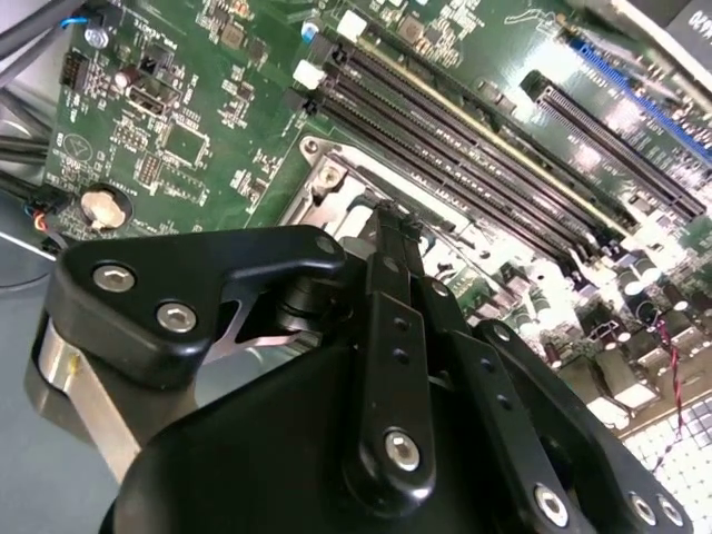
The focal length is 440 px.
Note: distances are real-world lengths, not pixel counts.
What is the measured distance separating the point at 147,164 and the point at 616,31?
0.18 m

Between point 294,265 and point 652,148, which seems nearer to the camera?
point 294,265

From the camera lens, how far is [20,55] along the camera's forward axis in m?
0.13

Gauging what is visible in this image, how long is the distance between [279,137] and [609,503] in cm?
15.9

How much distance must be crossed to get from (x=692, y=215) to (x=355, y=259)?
14.9cm

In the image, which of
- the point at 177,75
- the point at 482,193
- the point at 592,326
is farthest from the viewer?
the point at 592,326

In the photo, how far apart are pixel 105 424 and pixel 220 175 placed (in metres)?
0.14

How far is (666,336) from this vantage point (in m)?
0.20

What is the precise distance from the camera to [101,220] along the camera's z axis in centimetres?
20.5

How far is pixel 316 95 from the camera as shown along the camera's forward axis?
0.523 feet

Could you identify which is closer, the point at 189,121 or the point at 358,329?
the point at 358,329

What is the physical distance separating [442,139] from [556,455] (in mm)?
122

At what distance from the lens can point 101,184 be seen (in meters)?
0.20

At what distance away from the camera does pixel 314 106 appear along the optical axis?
0.16 meters

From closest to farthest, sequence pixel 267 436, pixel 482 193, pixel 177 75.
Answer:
pixel 267 436 < pixel 177 75 < pixel 482 193

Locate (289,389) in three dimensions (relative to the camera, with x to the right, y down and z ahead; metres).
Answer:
(-0.011, 0.021, 0.073)

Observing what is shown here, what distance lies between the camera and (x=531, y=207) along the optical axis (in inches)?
7.35

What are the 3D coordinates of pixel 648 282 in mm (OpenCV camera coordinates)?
(134, 8, 199)

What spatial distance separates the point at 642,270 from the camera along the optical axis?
199 mm

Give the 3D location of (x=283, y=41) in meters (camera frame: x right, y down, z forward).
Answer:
(-0.026, -0.081, 0.159)

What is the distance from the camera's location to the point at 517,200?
186 millimetres

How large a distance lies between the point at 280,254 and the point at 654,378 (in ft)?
0.72

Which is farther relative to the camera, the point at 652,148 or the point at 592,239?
the point at 592,239
